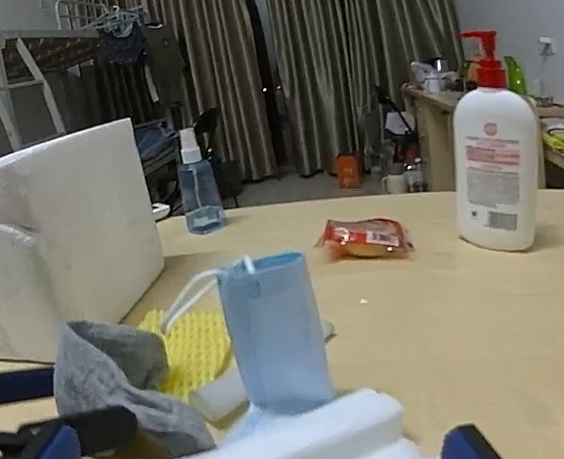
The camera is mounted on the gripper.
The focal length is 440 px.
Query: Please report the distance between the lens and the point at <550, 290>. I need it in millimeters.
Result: 292 millimeters
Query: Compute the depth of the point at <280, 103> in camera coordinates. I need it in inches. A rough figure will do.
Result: 146 inches
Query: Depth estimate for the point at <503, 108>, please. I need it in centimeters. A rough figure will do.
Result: 32 centimeters
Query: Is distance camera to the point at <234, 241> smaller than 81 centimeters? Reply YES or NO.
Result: YES
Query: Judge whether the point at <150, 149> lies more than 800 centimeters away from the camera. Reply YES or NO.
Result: NO
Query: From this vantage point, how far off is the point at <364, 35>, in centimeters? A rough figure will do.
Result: 323 centimeters
